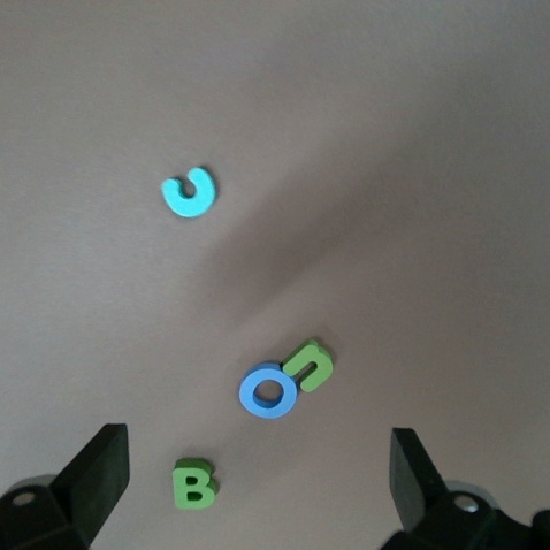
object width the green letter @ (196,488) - 2.7 centimetres
